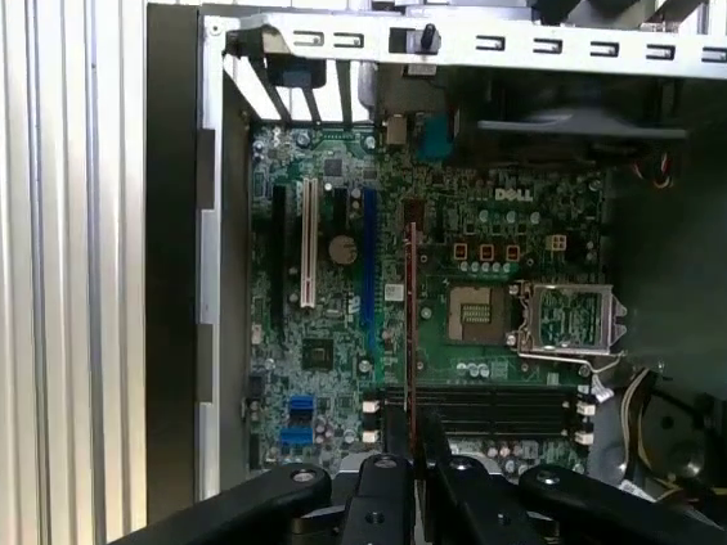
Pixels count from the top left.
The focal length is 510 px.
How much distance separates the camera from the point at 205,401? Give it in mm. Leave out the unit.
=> 202
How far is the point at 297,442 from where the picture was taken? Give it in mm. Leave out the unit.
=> 354
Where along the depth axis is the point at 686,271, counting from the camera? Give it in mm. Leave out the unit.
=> 271
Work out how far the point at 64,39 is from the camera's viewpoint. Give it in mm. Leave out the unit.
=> 362
